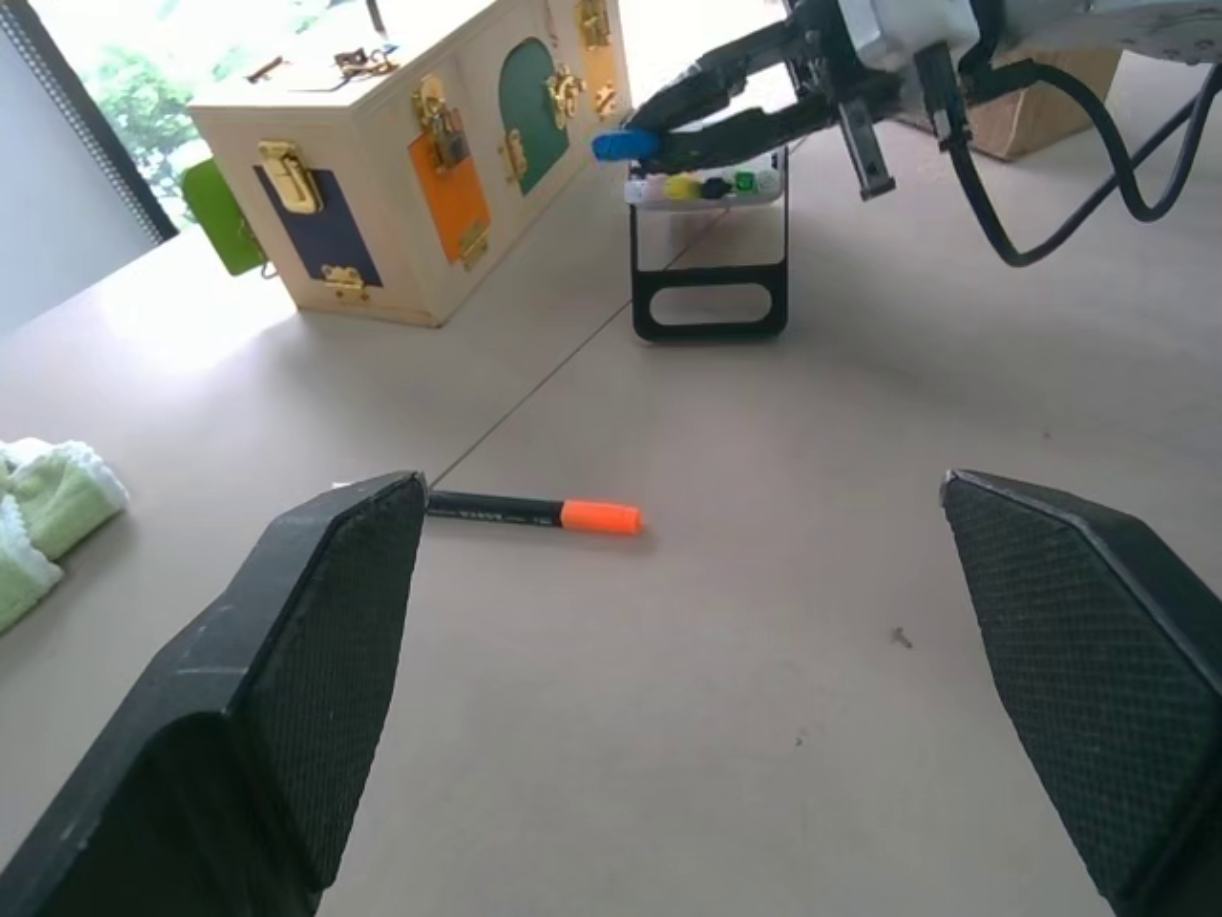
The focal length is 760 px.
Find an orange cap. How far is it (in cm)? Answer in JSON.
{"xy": [587, 516], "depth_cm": 30.6}
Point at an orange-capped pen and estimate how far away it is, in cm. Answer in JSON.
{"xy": [548, 514], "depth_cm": 31.0}
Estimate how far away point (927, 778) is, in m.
0.223
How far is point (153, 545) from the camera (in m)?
0.346
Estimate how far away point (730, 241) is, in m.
0.447
